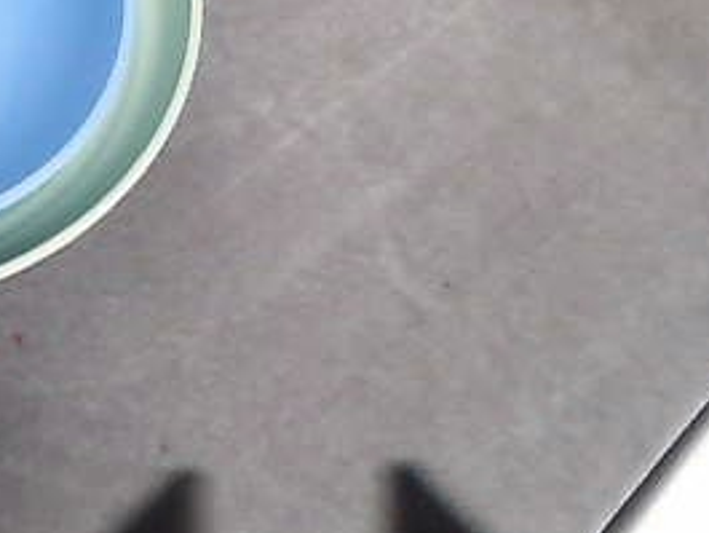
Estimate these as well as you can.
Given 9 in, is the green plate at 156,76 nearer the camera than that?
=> no
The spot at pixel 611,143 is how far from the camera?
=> 16 in
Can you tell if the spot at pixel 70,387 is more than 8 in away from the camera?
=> yes
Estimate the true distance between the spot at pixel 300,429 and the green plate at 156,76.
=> 4 in
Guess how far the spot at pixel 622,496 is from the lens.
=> 14 in
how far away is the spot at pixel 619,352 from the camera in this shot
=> 15 in
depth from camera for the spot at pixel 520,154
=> 15 in
